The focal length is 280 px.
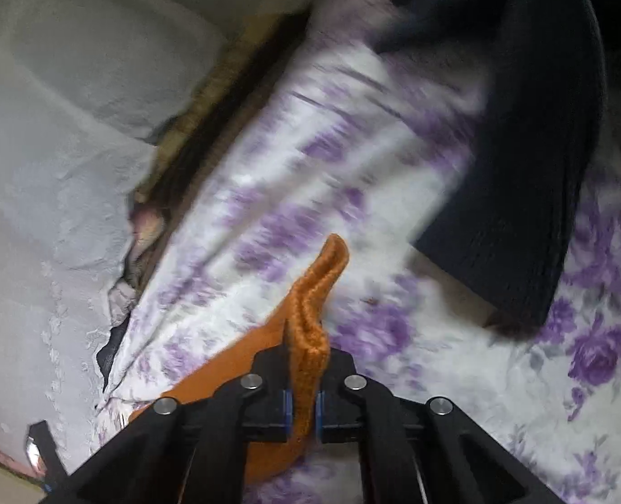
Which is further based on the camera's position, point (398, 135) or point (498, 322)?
point (398, 135)

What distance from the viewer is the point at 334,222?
14.1cm

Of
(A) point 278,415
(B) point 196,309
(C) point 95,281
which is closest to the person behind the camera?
(A) point 278,415

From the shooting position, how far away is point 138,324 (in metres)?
0.296

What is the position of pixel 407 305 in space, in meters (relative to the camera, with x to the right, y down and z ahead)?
(0.035, 0.019, 0.096)

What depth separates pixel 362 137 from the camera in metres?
0.140

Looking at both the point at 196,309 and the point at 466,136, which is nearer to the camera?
the point at 466,136

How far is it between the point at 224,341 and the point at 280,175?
0.117m

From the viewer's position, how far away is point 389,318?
99 millimetres

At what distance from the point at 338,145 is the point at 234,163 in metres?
0.123

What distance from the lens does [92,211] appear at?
1.251ft

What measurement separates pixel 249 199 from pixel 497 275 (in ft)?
0.497

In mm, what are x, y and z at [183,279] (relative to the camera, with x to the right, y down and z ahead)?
(-109, 23, 221)

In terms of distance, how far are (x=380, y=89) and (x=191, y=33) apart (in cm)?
41.8

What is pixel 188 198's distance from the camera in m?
0.447

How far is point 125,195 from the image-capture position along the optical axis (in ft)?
1.285

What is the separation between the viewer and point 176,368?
8.41 inches
